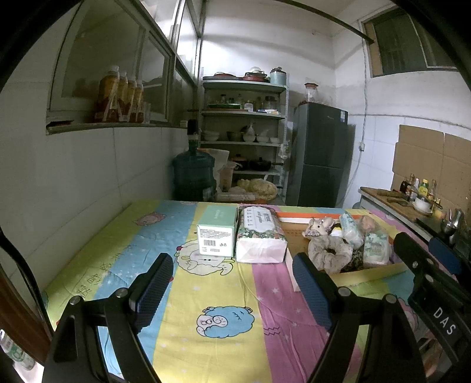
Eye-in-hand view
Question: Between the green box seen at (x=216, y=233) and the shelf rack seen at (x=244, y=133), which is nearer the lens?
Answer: the green box

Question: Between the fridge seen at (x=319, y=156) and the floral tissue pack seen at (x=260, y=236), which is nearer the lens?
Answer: the floral tissue pack

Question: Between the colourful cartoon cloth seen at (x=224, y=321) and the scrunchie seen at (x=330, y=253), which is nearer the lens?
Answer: the colourful cartoon cloth

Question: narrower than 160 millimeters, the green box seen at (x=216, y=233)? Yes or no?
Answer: yes

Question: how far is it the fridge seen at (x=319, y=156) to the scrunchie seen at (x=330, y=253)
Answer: 188.3 centimeters

